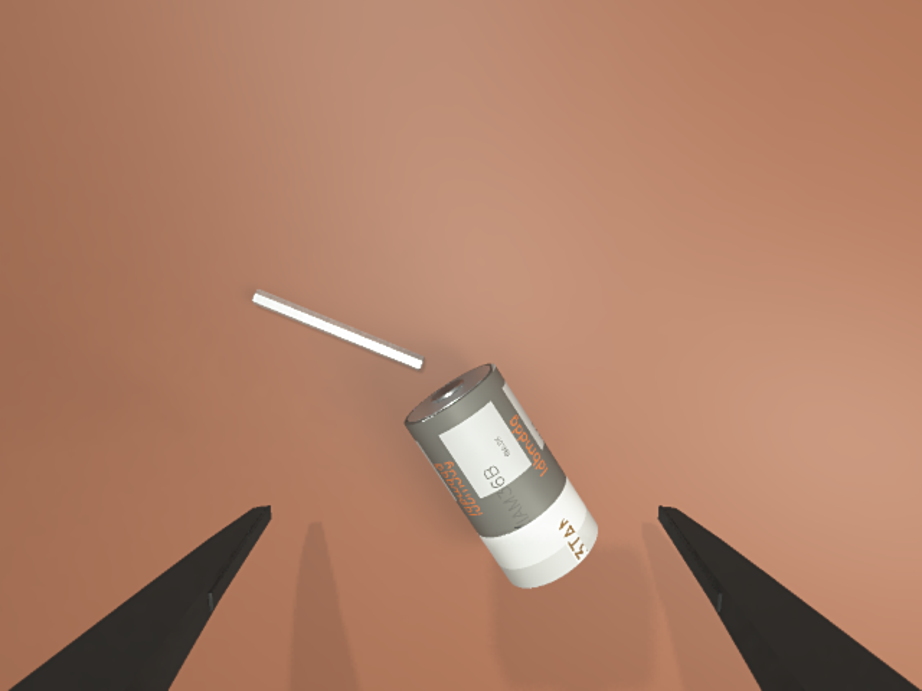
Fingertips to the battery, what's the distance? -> Around 15 mm
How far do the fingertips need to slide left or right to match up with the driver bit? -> Left 40 mm
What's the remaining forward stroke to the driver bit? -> Around 36 mm
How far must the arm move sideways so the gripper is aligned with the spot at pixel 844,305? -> Right 124 mm
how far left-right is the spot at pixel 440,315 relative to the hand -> Left 8 mm
